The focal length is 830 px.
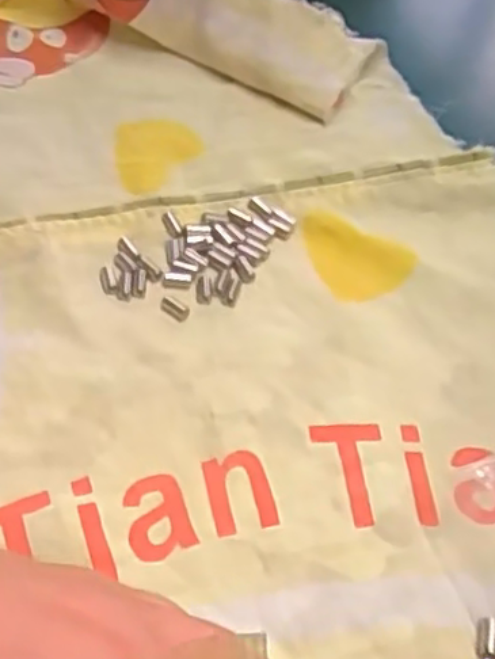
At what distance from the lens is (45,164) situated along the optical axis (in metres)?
0.333

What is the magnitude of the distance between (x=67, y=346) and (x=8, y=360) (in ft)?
0.066

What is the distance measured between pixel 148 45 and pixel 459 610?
284mm

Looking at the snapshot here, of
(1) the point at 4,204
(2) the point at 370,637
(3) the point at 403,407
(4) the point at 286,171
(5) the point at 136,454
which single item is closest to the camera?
(2) the point at 370,637

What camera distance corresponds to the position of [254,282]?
12.19 inches

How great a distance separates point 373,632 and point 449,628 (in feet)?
0.069

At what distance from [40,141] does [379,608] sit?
0.225m

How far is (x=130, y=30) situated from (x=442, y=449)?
0.800 ft

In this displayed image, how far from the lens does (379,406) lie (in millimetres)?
281

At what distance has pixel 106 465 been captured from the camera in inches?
9.92

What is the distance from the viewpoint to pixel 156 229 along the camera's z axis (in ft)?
1.038

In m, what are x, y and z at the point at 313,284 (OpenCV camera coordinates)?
(0.024, -0.018, 0.313)

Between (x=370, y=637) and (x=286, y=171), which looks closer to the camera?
(x=370, y=637)

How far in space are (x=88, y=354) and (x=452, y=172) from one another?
0.173 meters

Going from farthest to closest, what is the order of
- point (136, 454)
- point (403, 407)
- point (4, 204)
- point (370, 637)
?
point (4, 204), point (403, 407), point (136, 454), point (370, 637)

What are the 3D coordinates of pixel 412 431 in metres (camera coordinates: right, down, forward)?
(0.052, 0.032, 0.278)

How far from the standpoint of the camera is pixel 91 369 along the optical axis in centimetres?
27.3

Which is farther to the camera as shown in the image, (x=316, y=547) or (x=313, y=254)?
(x=313, y=254)

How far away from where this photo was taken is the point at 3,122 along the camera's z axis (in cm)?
35.0

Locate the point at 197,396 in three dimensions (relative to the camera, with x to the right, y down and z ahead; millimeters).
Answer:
(-17, 22, 275)

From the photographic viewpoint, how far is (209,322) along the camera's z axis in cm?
29.6

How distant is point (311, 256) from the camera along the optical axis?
1.053 feet
